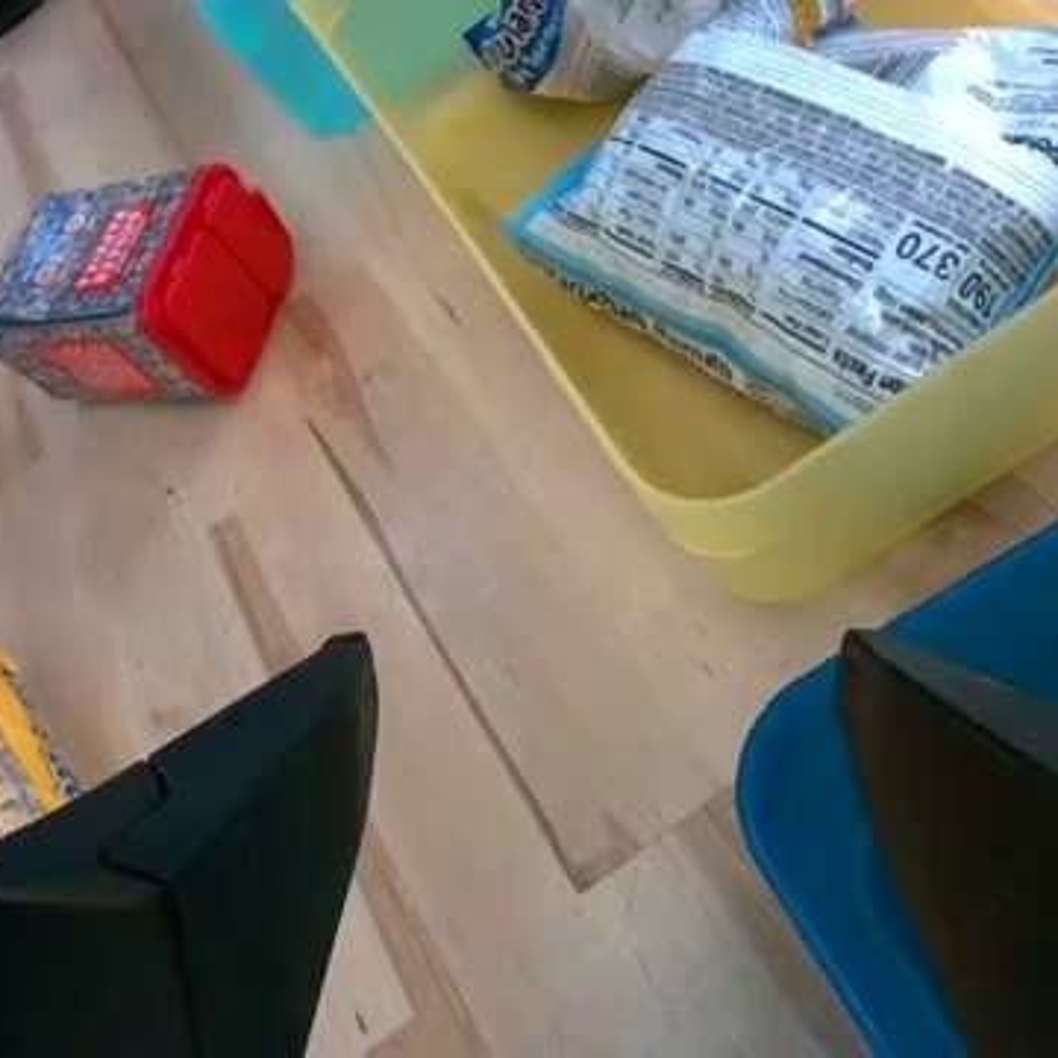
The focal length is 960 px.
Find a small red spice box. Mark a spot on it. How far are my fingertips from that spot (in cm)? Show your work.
Where the fingertips would meet: at (629, 685), depth ≈ 10.9 cm
Small red spice box: at (136, 295), depth ≈ 28.2 cm
Ahead = object depth − fingertip depth = 28.2 − 10.9 = 17.3 cm
Right of the fingertips ≈ -12.9 cm
Down from the fingertips ≈ -8.6 cm
Total distance = √(ahead² + right² + down²) = √(17.3² + (-12.9)² + (-8.6)²) = 23.2 cm
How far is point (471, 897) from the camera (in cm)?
21.1
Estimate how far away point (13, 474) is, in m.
0.34
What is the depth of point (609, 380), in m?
0.26
